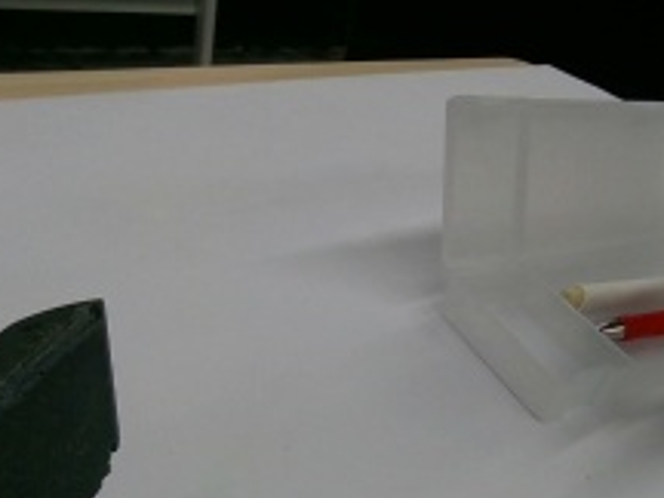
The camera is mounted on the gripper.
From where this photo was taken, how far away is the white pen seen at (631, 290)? 312 millimetres
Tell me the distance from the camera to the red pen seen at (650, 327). 294 millimetres
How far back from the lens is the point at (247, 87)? 479 millimetres
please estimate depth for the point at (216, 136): 402 millimetres
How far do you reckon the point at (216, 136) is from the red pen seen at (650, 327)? 258 millimetres
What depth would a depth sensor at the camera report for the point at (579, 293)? 302 millimetres
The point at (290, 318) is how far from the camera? 270 millimetres
